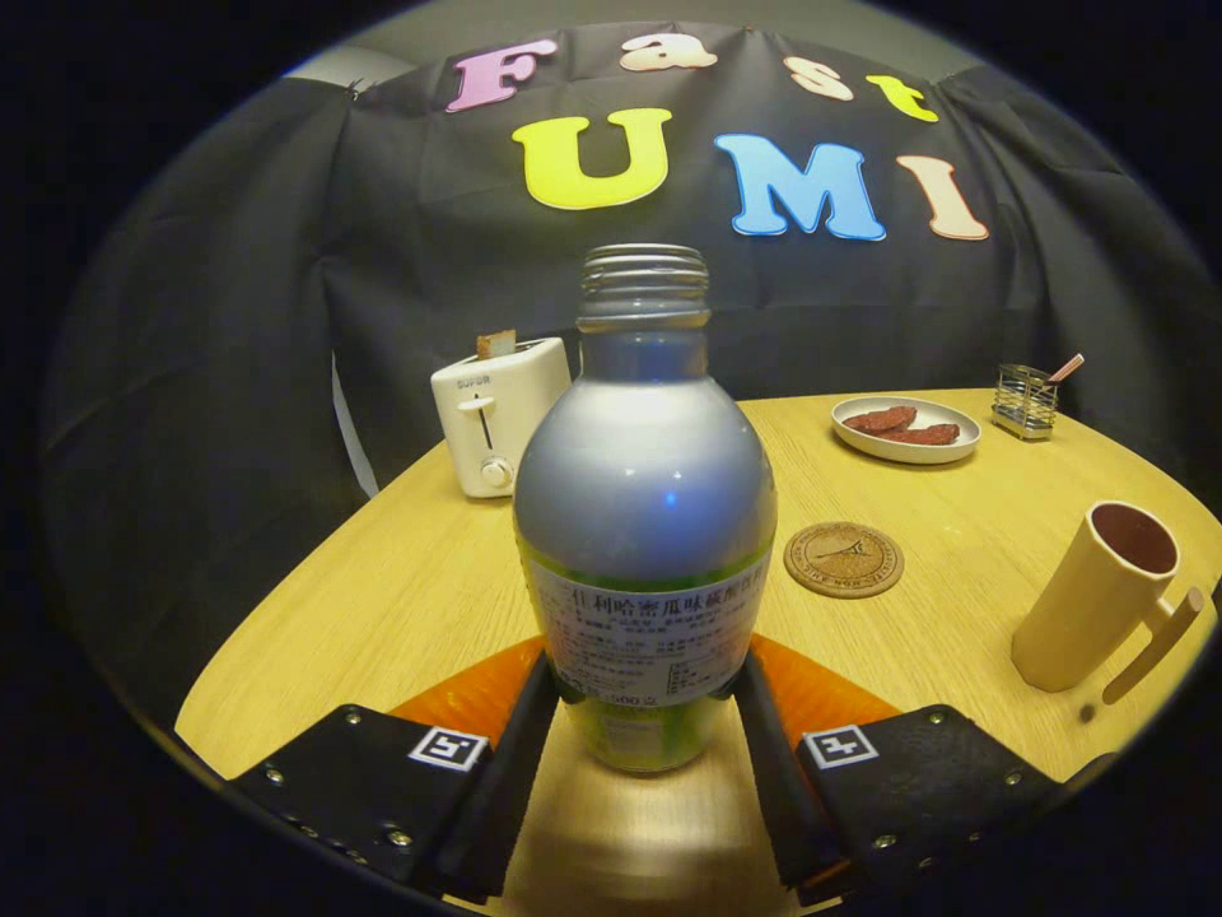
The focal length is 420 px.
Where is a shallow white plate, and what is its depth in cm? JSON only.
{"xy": [887, 450], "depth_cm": 39.9}
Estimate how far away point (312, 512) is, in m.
0.632
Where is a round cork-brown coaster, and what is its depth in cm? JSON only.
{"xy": [843, 558], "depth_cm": 27.4}
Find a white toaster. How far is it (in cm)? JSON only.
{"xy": [498, 392], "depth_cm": 38.3}
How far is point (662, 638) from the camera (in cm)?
8.7
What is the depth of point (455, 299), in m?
0.660
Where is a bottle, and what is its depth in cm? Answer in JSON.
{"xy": [644, 501], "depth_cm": 7.7}
